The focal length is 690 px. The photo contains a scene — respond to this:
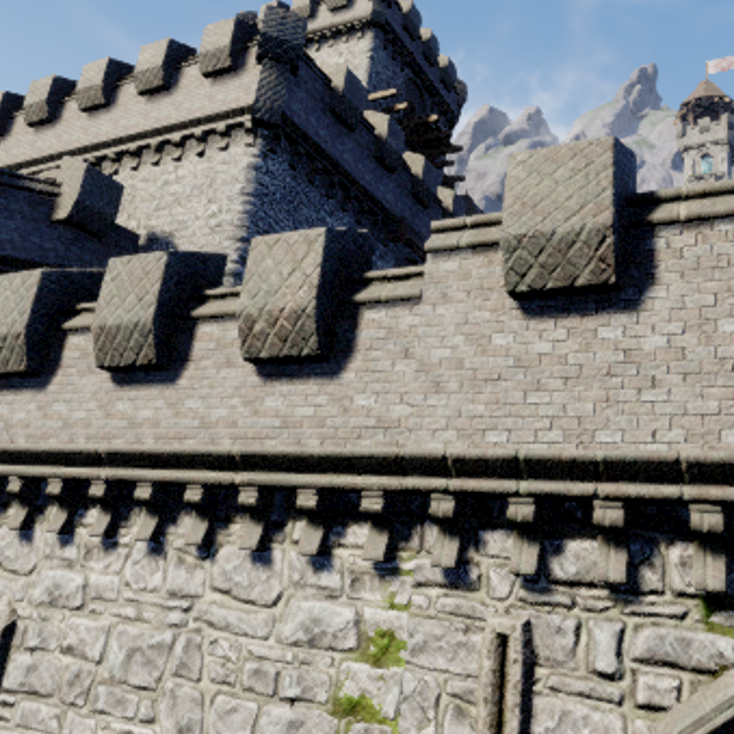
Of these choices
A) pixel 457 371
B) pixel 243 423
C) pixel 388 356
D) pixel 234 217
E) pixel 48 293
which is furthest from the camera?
pixel 234 217

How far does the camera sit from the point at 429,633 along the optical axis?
27.3ft

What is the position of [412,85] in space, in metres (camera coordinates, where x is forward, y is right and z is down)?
(42.82, 3.02, -17.76)

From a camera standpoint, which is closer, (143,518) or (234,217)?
(143,518)

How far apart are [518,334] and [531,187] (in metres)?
1.79

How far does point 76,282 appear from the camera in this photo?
13.5m

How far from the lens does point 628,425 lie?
7.21m

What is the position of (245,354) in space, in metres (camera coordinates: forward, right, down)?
(10.15, -1.64, -0.21)

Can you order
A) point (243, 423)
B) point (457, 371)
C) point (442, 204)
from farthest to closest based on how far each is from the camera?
point (442, 204)
point (243, 423)
point (457, 371)

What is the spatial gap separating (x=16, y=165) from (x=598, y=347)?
27.3 m

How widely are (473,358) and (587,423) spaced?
5.52ft

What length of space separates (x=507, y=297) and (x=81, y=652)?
832cm

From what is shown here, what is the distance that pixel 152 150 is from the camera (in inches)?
969

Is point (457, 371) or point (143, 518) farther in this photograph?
point (143, 518)

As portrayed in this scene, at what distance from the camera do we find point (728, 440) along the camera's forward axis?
21.7 feet

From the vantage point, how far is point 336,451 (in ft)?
30.0

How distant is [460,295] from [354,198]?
18.3 m

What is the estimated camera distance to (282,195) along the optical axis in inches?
900

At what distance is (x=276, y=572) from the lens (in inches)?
386

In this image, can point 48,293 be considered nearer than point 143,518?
No

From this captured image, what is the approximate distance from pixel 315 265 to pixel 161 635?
5699 mm

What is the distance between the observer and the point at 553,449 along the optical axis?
7.57 meters

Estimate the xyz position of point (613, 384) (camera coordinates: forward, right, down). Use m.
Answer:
(7.42, 2.77, 0.18)
